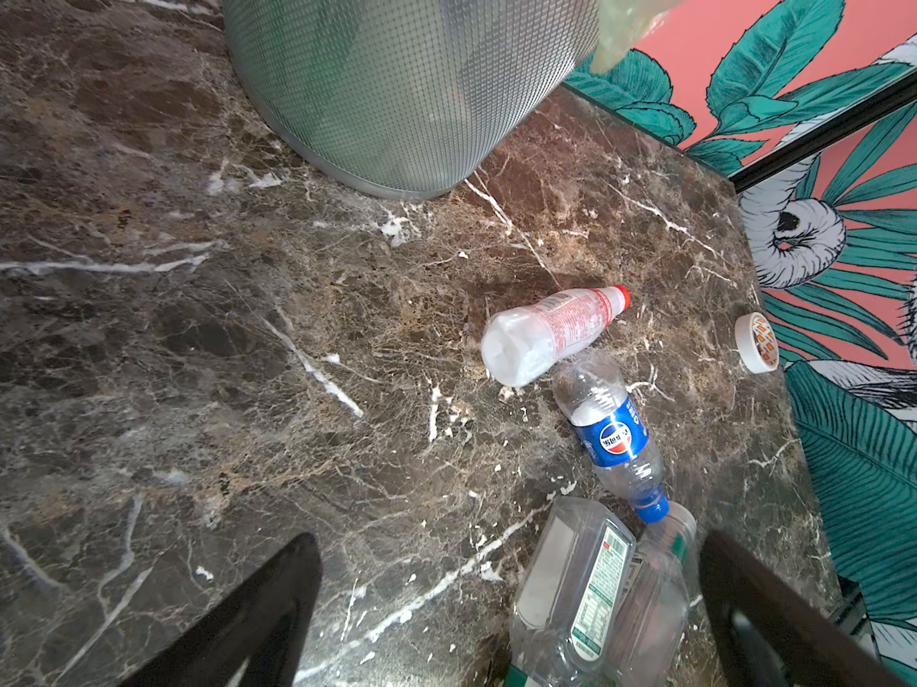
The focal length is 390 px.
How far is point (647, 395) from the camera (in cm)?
45.6
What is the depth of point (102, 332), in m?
0.204
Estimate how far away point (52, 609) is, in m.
0.172
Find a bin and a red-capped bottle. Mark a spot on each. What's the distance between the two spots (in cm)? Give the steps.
Bin: at (396, 89), depth: about 21.9 cm
Red-capped bottle: at (551, 330), depth: about 30.2 cm
Offset in the image plane: about 16.0 cm
Depth offset = 30.2 - 21.9 = 8.3 cm
Total distance = sqrt(offset in the image plane^2 + depth offset^2) = sqrt(16.0^2 + 8.3^2) = 18.0 cm
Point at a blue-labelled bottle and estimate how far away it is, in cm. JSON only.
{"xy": [618, 434], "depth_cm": 33.1}
